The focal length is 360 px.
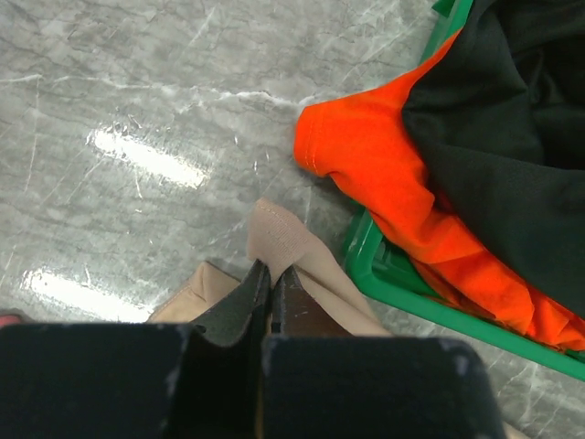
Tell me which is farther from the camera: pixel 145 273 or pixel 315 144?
pixel 145 273

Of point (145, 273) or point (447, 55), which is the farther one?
point (145, 273)

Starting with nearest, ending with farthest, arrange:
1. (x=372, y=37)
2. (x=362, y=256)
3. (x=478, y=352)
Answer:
(x=362, y=256) → (x=372, y=37) → (x=478, y=352)

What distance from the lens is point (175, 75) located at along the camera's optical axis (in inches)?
8.81

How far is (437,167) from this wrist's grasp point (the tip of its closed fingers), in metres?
0.097

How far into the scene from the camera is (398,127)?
0.185 m

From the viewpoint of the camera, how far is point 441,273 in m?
0.229

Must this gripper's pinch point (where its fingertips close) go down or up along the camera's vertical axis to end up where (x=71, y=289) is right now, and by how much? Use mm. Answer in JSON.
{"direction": "down", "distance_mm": 24}

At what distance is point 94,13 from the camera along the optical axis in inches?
8.33

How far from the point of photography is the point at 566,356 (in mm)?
230

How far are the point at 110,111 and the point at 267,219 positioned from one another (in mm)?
141

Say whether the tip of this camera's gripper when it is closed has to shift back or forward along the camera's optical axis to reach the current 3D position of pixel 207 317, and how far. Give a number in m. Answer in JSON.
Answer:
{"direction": "back", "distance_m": 0.065}

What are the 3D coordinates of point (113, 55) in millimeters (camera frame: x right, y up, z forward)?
(-108, 101, 215)

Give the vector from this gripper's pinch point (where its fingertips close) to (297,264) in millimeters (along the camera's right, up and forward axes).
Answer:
(9, -1, 3)

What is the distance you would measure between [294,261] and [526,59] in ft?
0.495

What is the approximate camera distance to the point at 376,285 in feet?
0.646

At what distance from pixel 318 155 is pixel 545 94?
0.119 m

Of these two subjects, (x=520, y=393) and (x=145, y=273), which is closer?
(x=145, y=273)

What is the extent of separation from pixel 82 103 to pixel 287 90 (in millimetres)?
127

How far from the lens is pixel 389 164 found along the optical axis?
0.600 ft

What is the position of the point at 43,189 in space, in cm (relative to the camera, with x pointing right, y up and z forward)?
(-14.9, 1.9, 21.3)

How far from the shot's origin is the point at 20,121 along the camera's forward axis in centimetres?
20.7

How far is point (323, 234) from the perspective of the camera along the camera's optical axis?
0.253 m

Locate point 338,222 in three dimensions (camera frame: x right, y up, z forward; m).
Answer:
(0.034, -0.001, 0.254)

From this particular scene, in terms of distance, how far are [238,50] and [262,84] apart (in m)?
0.026

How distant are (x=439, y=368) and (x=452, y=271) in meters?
0.212

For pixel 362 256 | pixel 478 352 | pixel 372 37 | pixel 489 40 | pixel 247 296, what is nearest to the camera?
pixel 247 296
